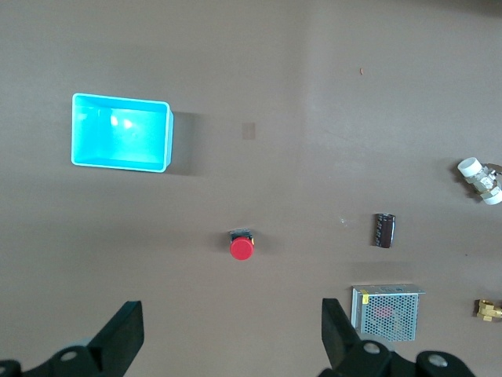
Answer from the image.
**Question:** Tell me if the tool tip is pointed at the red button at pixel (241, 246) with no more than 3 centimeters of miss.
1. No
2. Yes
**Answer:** 1

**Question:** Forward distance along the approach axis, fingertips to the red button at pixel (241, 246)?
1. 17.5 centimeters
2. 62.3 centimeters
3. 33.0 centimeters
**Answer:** 3

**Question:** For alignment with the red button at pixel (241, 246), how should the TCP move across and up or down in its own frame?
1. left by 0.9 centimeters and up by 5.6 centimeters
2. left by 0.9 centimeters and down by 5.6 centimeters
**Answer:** 2

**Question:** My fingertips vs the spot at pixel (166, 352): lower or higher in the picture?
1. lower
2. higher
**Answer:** 2

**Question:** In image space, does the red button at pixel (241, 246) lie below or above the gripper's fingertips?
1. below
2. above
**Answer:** 2

